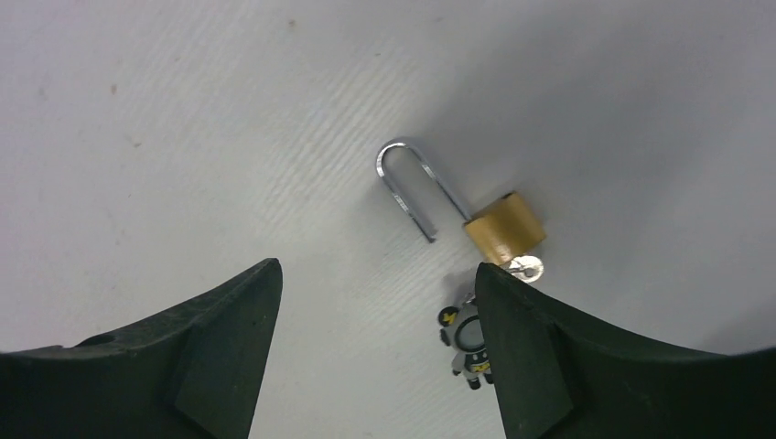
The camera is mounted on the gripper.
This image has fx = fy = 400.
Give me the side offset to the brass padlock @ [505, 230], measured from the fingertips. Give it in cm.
right by 6 centimetres
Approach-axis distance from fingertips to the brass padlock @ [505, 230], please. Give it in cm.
approx. 3 centimetres
